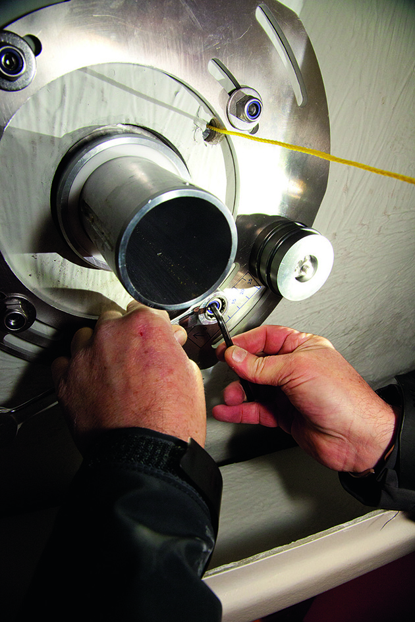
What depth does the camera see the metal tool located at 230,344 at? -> 41.1 cm
